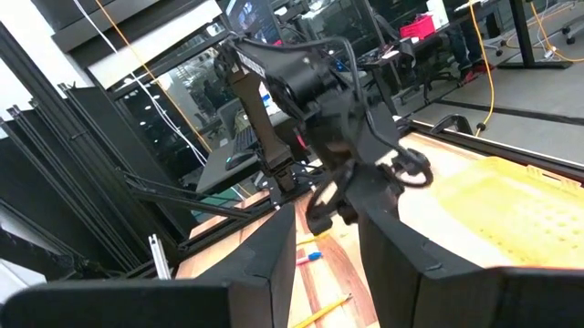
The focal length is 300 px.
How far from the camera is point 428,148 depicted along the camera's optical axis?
26.51 inches

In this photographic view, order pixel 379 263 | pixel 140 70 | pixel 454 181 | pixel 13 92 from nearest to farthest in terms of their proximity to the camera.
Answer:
pixel 379 263
pixel 454 181
pixel 13 92
pixel 140 70

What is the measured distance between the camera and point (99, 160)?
675 mm

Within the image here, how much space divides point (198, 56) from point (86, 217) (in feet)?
6.60

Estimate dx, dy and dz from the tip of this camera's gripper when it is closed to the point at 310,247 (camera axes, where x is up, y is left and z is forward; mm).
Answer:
(-143, -14, 459)

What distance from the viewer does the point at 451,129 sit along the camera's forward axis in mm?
672

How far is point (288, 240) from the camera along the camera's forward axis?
0.08 m

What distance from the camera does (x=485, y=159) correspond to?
19.08 inches

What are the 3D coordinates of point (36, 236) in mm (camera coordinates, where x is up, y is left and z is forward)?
(-604, 2163, 2405)

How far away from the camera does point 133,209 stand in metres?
0.72

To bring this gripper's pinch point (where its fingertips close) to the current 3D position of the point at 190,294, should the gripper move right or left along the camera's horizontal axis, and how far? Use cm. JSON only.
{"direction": "left", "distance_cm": 2.3}

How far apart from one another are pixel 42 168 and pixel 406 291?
10.047 feet

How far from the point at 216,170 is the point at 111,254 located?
7.080 ft

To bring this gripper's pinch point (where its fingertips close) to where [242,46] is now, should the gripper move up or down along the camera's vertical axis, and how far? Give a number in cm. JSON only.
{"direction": "up", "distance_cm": 20.4}

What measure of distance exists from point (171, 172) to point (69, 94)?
139.5 cm

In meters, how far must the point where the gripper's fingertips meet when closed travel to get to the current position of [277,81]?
0.27

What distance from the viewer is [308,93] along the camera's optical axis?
1.121 feet

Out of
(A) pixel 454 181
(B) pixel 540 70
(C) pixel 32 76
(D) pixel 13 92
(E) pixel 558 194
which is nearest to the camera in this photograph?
(E) pixel 558 194

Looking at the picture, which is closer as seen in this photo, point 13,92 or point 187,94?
point 13,92

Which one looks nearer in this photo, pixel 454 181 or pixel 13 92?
pixel 454 181

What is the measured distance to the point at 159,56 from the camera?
3196 millimetres

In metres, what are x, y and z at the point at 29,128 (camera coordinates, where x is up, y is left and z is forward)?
(0.263, 2.049, 2.224)

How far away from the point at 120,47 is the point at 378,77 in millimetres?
2680

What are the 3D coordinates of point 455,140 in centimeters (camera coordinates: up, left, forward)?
(4.8, -33.7, 62.6)

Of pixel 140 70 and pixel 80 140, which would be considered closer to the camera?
pixel 80 140

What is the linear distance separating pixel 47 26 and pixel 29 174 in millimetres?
1678

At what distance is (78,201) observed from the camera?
2.46m
